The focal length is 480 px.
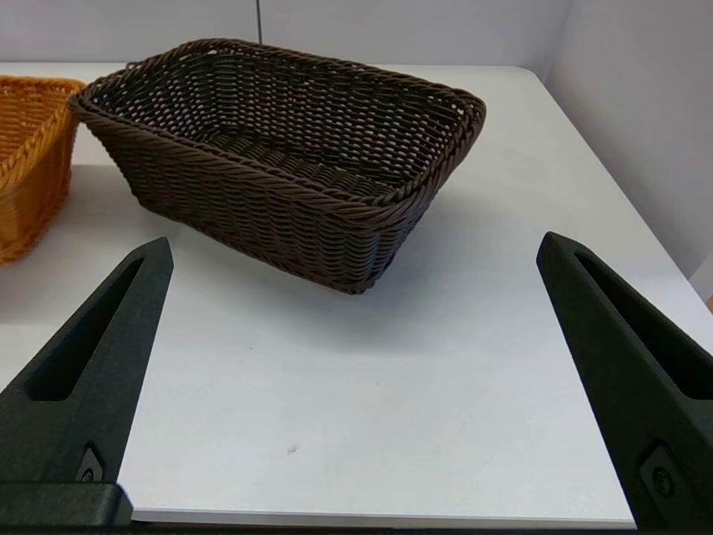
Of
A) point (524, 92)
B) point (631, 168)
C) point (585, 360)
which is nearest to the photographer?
point (585, 360)

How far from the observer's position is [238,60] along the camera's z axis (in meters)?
0.457

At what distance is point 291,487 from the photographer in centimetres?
24.3

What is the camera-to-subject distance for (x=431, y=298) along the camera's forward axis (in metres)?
0.351

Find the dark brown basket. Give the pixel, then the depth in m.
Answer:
(287, 156), 0.478 m

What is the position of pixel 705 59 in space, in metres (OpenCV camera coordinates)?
(0.283, -0.169, 0.421)

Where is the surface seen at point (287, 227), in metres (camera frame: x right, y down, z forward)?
(-0.047, -0.027, 0.320)

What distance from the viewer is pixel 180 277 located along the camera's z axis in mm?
351

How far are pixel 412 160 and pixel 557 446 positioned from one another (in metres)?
0.257

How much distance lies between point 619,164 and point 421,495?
0.429 metres

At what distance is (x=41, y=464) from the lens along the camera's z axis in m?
0.061

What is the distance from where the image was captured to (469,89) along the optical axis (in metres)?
0.634

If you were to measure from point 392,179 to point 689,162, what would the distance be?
249 mm

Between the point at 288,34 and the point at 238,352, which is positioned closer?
the point at 238,352

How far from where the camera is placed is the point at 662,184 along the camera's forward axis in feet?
1.517

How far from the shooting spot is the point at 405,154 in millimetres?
434

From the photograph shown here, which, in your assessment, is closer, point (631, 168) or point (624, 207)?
point (624, 207)

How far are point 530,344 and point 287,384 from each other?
0.527ft
